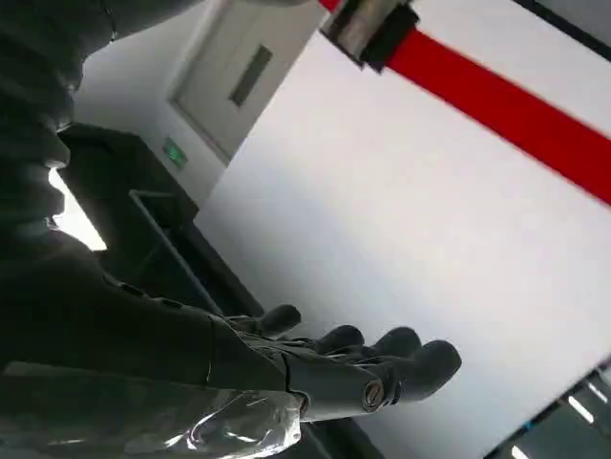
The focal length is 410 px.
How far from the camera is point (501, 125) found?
1.166ft

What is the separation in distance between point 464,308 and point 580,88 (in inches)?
50.67

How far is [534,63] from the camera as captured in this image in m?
1.910

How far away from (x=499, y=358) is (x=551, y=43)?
5.489 feet

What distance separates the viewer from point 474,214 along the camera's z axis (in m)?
2.248

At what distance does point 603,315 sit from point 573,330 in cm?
16.8

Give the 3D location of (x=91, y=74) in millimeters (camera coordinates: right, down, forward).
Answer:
(-1548, -1131, 3163)

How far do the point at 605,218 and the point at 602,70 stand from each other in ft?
2.347

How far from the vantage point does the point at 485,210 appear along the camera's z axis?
2216mm

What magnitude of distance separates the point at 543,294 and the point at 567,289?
0.393 feet

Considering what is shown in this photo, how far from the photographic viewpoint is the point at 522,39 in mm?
1928

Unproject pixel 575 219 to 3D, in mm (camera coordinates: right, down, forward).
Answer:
(1397, -52, 2005)

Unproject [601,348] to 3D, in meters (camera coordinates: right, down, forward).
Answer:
(1.543, 0.621, 1.992)

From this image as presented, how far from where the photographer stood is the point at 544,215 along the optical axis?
207.2 cm

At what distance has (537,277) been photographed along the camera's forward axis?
2.118 metres

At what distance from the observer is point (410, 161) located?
239.0 centimetres

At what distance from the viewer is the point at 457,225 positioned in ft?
7.538

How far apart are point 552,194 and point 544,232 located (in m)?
0.205
